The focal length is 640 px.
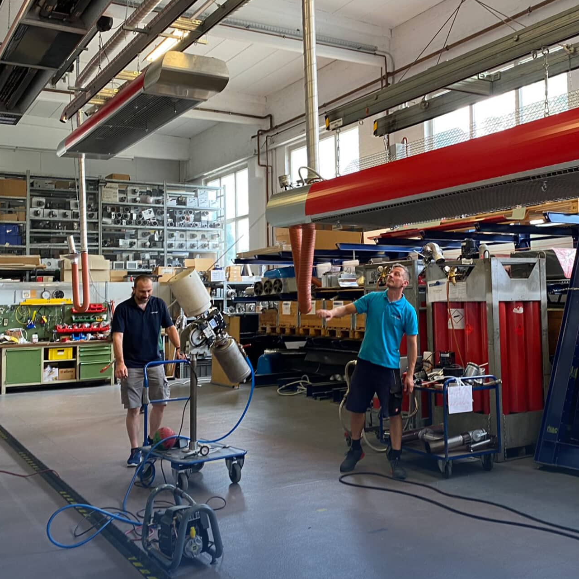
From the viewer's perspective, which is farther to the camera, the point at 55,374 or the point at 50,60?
the point at 55,374

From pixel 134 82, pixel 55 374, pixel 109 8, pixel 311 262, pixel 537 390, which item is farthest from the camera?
pixel 55 374

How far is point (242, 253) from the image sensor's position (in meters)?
8.31

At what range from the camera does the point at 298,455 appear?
4.80 m

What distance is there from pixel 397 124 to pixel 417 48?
607cm

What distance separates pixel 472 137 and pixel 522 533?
84.3 inches

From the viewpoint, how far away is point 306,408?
6858 mm

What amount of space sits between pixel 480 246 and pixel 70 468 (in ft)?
11.1

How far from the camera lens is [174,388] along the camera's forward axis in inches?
338

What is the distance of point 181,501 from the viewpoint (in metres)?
3.13

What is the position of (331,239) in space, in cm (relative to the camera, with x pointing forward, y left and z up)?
(799, -52, 63)

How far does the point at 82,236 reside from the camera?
21.4 ft

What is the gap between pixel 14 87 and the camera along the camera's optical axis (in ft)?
13.7

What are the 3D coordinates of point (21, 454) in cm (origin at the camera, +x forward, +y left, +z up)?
(510, 214, -132)

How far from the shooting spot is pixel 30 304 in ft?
29.6

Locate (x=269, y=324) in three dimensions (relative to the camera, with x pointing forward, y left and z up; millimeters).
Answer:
(8696, 270, -472)

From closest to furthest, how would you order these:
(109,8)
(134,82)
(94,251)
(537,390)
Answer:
1. (134,82)
2. (537,390)
3. (109,8)
4. (94,251)

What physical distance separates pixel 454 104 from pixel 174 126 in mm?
12007

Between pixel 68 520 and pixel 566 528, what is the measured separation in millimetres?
2590

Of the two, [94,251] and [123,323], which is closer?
[123,323]

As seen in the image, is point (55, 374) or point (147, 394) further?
point (55, 374)

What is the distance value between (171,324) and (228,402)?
273cm

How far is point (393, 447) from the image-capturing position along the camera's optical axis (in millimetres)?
4242
